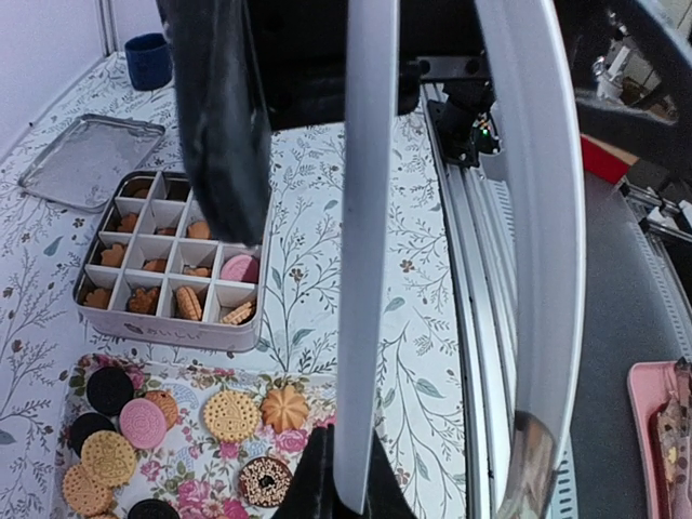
Which vertical edge of the picture, right or left, is furthest from the flowered rectangular tray at [190, 473]?
[A] left
[B] right
[B]
To tap the tan cookie at [231, 415] on the edge nearest to the gripper, which edge should the gripper aim for, left or right as seen by the camera?
[A] right
[B] left
[A]
